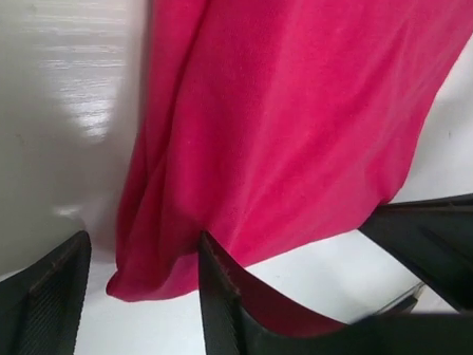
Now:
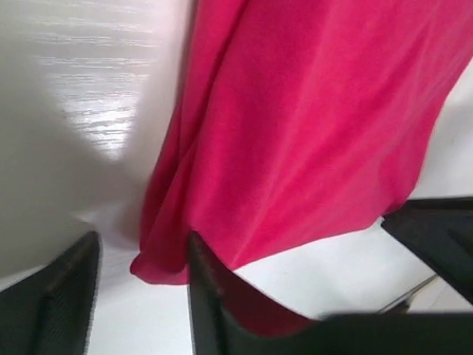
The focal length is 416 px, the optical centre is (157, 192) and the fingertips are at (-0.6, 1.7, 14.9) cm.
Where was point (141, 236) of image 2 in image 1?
[117, 251]
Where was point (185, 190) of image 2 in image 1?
[158, 205]
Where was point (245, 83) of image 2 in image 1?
[208, 98]
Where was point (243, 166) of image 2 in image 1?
[217, 179]
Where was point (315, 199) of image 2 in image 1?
[295, 206]
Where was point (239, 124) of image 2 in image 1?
[205, 138]
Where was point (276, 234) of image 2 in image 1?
[258, 242]
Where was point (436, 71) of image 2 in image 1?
[418, 71]
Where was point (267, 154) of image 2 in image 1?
[238, 166]
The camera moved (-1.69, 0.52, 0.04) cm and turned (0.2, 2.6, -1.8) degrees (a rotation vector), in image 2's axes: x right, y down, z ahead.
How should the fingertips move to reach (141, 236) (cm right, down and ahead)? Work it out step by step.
Match in image 1: (117, 251)
Lens distortion: small
Corrected for the turn = (117, 251) rotated by (-0.2, -2.6, 1.8) degrees = (96, 251)
Shift in x = 96 − 141 = -45 px
Pixels from centre = 96 − 157 = -61 px
Depth = (focal length × move right − pixels from centre × move ahead) ÷ shift = (416 × (-1.69) − (-61) × 0.04) ÷ (-45) = (-703.04 − (-2.44)) ÷ (-45) = -700.6 ÷ (-45) = 15.6 cm
Right of the camera = (x − centre x) × depth ÷ focal length = (141 − 157) × 15.6 ÷ 416 = -0.6 cm
Down from the camera = (y − centre y) × depth ÷ focal length = (236 − 192) × 15.6 ÷ 416 = 1.6 cm
From the fingertips = (right, down, depth) − fingertips = (-0.6, 1.6, 15.6) − (-0.6, 1.7, 14.9) = (0.0, -0.1, 0.7) cm
Between the fingers? yes
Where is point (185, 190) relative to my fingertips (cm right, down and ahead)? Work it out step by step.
Match in image 1: (158, 205)
Lens distortion: small
Corrected for the turn = (158, 205) rotated by (-0.2, -2.6, 1.8) degrees = (139, 206)
Shift in x = 139 − 185 = -46 px
Pixels from centre = 139 − 157 = -18 px
Depth = (focal length × move right − pixels from centre × move ahead) ÷ shift = (416 × (-1.69) − (-18) × 0.04) ÷ (-46) = (-703.04 − (-0.72)) ÷ (-46) = -702.32 ÷ (-46) = 15.3 cm
Right of the camera = (x − centre x) × depth ÷ focal length = (185 − 157) × 15.3 ÷ 416 = 1.0 cm
Down from the camera = (y − centre y) × depth ÷ focal length = (190 − 192) × 15.3 ÷ 416 = -0.1 cm
From the fingertips = (right, down, depth) − fingertips = (1.0, -0.1, 15.3) − (-0.6, 1.7, 14.9) = (1.6, -1.8, 0.4) cm
Between the fingers? no
